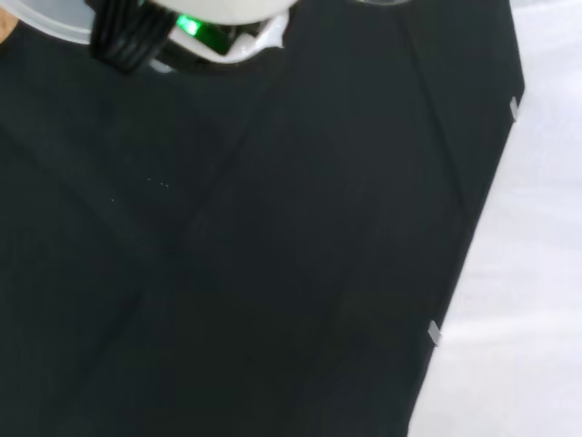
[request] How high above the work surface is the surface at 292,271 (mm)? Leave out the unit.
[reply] 0
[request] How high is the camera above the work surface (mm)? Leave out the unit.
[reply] 297
